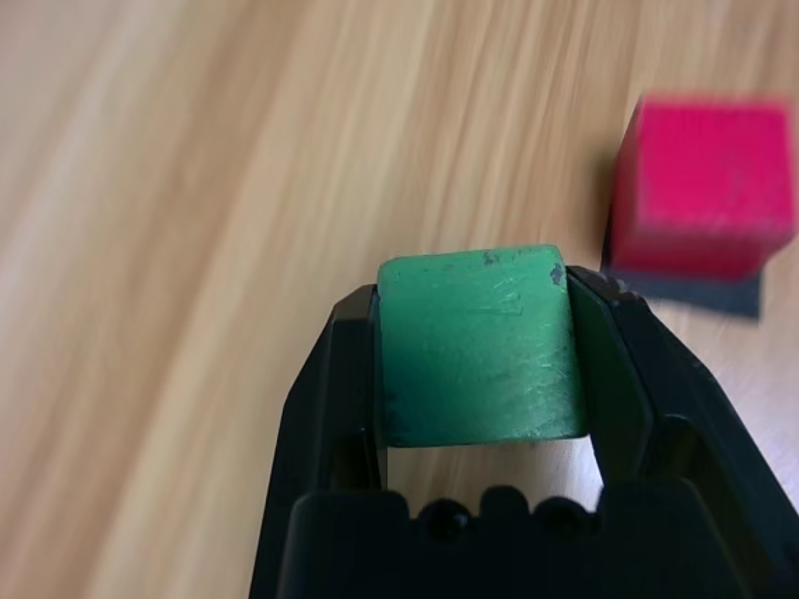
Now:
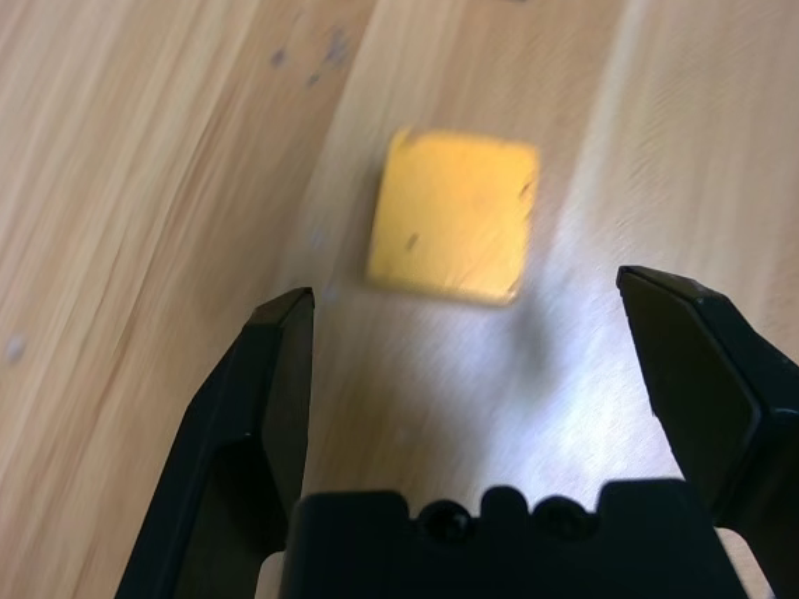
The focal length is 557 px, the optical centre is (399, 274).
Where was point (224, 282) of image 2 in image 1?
out of view
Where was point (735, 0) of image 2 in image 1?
out of view
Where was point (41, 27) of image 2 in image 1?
[198, 395]
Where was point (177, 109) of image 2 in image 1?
hidden
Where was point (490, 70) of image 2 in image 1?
hidden
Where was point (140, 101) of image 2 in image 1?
hidden
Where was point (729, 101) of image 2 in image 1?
out of view
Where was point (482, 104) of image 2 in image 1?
hidden
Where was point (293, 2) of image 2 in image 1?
hidden
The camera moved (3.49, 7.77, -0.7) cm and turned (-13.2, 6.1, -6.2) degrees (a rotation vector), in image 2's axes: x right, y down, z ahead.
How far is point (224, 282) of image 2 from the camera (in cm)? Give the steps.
Same point in image 1: out of view, so can't triangulate
Depth by eye: about 18.4 cm
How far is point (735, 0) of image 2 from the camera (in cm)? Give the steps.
Same point in image 1: out of view, so can't triangulate
Depth by eye: about 18.8 cm
